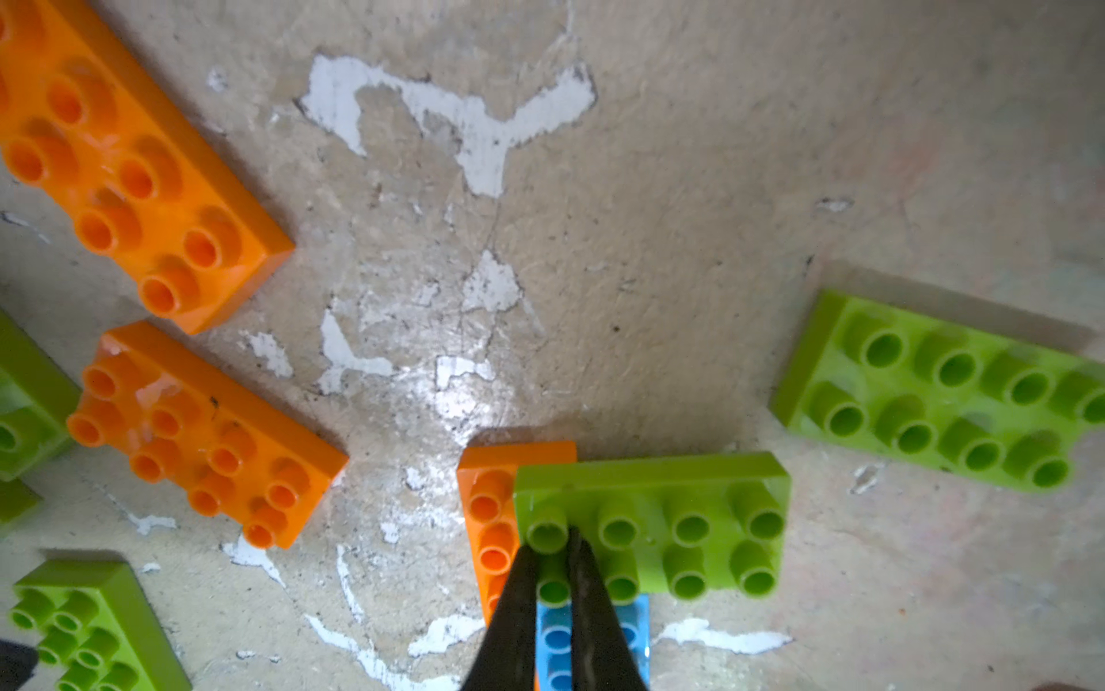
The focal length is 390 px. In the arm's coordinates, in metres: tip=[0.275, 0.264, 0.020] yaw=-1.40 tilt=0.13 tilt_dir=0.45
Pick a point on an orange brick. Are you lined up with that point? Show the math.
Orange brick: pixel (487, 515)
Going straight down, the gripper lands at: (552, 566)
Error right in the image ≈ -0.017 m
Error up in the image ≈ 0.007 m
Image right, in the arm's axes = (cos(yaw), sin(yaw)) = (cos(-1.40), sin(-1.40)) = (0.170, -0.985)
Image up, in the arm's axes = (-sin(yaw), cos(yaw)) = (0.985, 0.170)
Move = error right × image right + error up × image up = -0.017 × (0.170, -0.985) + 0.007 × (0.985, 0.170) = (0.004, 0.018) m
New position = tip + move = (0.275, 0.264) + (0.004, 0.018) = (0.279, 0.282) m
Length of the move = √(0.004² + 0.018²) = 0.018 m
Lined up (within 0.02 m)? 0.018 < 0.02, so yes
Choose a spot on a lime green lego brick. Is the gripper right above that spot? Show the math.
Lime green lego brick: pixel (657, 526)
Going straight down, the gripper lands at: (552, 566)
Error right in the image ≈ 0.024 m
Error up in the image ≈ 0.011 m
Image right, in the arm's axes = (cos(yaw), sin(yaw)) = (cos(-1.40), sin(-1.40)) = (0.170, -0.985)
Image up, in the arm's axes = (-sin(yaw), cos(yaw)) = (0.985, 0.170)
Move = error right × image right + error up × image up = 0.024 × (0.170, -0.985) + 0.011 × (0.985, 0.170) = (0.015, -0.022) m
New position = tip + move = (0.275, 0.264) + (0.015, -0.022) = (0.290, 0.242) m
Length of the move = √(0.015² + (-0.022)²) = 0.027 m
Lined up (within 0.02 m)? 0.027 ≥ 0.02, so no
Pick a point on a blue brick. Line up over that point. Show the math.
Blue brick: pixel (556, 640)
Going straight down, the gripper lands at: (552, 566)
Error right in the image ≈ 0.001 m
Error up in the image ≈ -0.024 m
Image right, in the arm's axes = (cos(yaw), sin(yaw)) = (cos(-1.40), sin(-1.40)) = (0.170, -0.985)
Image up, in the arm's axes = (-sin(yaw), cos(yaw)) = (0.985, 0.170)
Move = error right × image right + error up × image up = 0.001 × (0.170, -0.985) + (-0.024) × (0.985, 0.170) = (-0.023, -0.005) m
New position = tip + move = (0.275, 0.264) + (-0.023, -0.005) = (0.252, 0.259) m
Length of the move = √((-0.023)² + (-0.005)²) = 0.024 m
Already lined up (within 0.02 m)? 0.024 ≥ 0.02, so no
